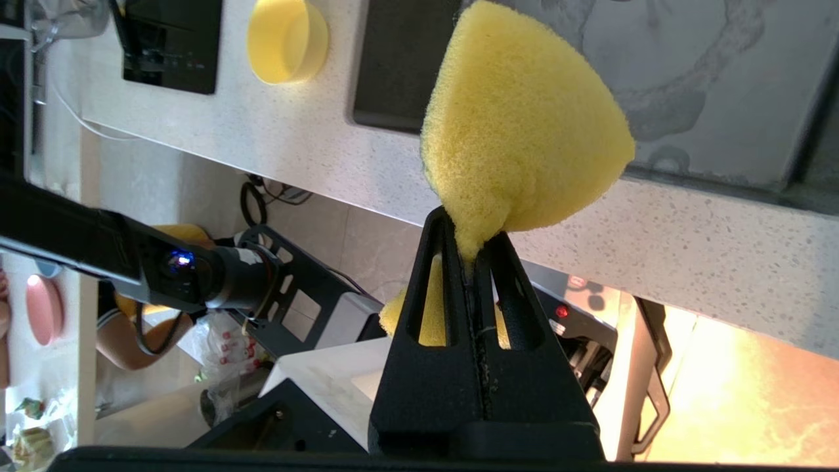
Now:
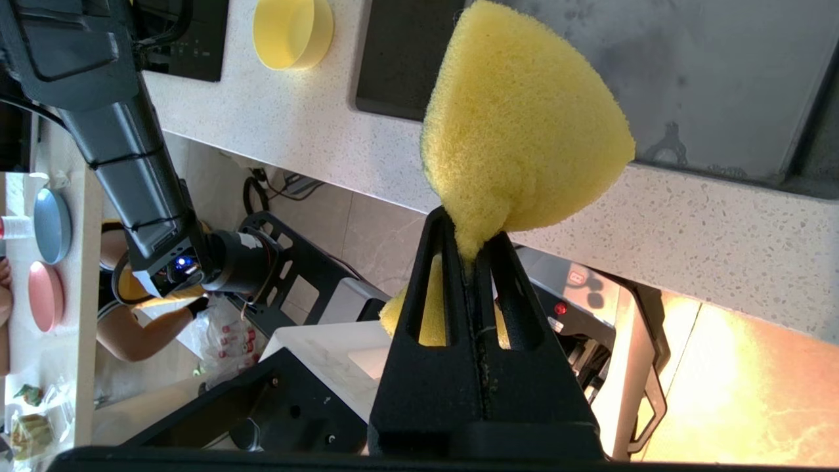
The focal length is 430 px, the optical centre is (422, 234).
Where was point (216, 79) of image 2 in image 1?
[211, 91]
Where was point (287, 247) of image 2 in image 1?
[287, 262]
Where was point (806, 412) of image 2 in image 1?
[808, 409]
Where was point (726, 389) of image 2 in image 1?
[728, 387]
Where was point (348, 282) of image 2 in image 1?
[350, 297]
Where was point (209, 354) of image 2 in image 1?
[210, 360]
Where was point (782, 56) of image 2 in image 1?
[782, 63]
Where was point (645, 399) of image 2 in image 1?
[647, 400]
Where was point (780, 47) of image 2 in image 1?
[780, 54]
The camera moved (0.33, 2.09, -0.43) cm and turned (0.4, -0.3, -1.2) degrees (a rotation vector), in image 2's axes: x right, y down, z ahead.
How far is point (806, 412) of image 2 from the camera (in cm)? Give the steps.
Match in image 1: (808, 409)
Lens distortion: small
Without the rotation = (808, 409) rotated by (-0.4, 0.3, 1.2) degrees = (809, 421)
Parallax in y = 421 − 412 = 9 px, too small to triangulate
Depth by eye ≈ 97.6 cm
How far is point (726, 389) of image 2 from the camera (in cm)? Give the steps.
Match in image 1: (728, 387)
Lens distortion: small
Without the rotation = (728, 387) rotated by (-0.4, 0.3, 1.2) degrees = (729, 397)
Parallax in y = 397 − 389 = 8 px, too small to triangulate
Depth by eye ≈ 105.6 cm
